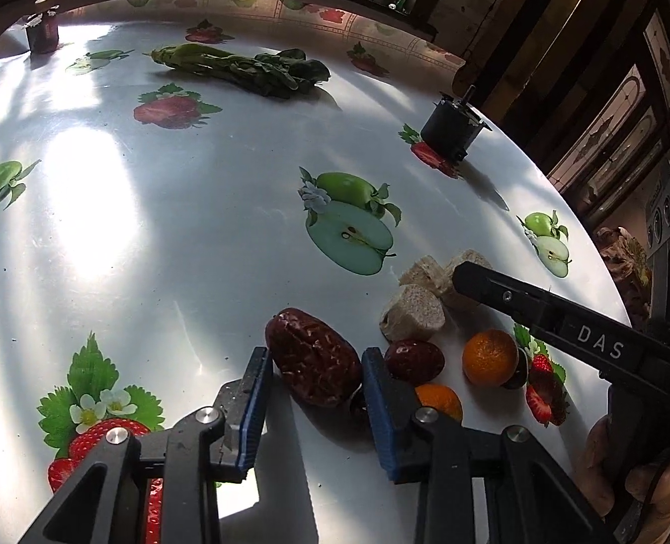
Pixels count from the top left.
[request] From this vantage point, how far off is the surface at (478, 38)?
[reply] Roughly 0.977 meters
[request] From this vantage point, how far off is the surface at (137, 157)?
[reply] Roughly 0.161 meters
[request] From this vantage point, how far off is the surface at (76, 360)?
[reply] Roughly 0.091 meters
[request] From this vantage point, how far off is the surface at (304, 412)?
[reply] Roughly 0.120 meters
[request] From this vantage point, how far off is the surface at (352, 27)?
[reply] Roughly 0.409 meters
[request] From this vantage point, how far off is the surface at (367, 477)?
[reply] Roughly 0.113 meters
